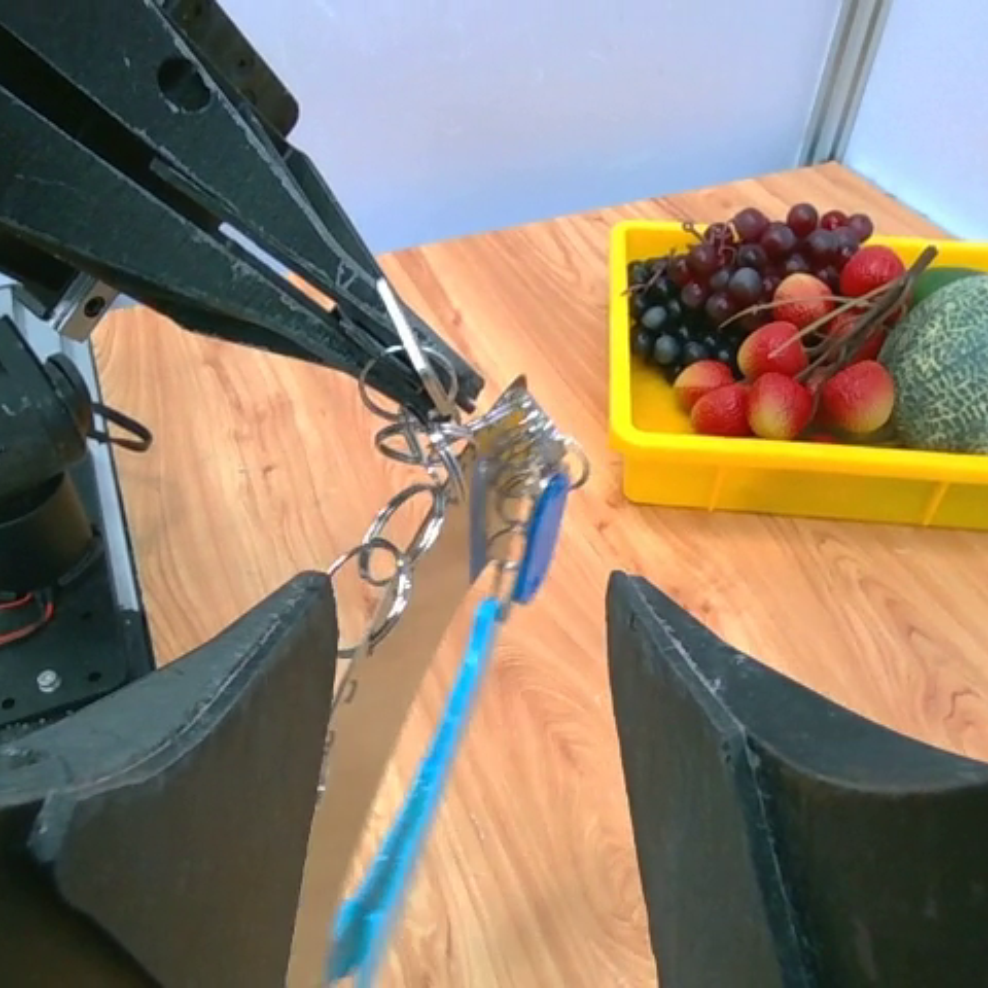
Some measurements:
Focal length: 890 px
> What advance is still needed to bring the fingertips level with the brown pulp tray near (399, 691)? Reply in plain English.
I can't see the brown pulp tray here.
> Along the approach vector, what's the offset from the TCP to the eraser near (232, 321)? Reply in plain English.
I can't tell, because I don't see any eraser.
> How far back from the lens is the yellow fruit tray near (931, 505)? Reply in plain English.
The z-distance from the camera to the yellow fruit tray near (931, 505) is 50.0 cm.
